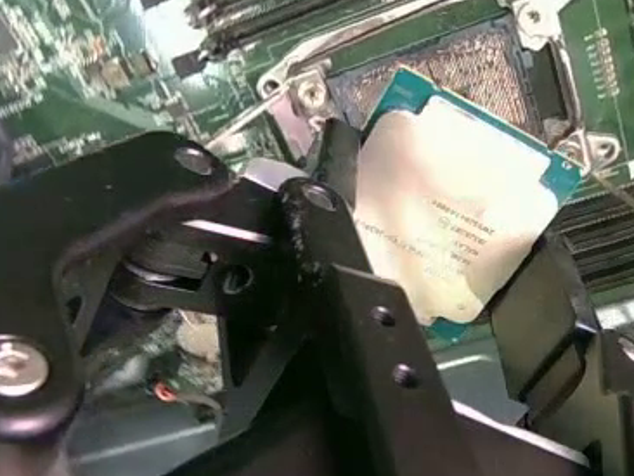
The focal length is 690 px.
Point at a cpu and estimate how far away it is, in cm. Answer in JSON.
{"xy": [454, 222], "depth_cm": 14.5}
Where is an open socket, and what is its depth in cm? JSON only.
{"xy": [470, 70], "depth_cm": 21.1}
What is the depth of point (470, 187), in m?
0.14
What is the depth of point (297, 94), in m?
0.21
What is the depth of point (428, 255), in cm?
14.9
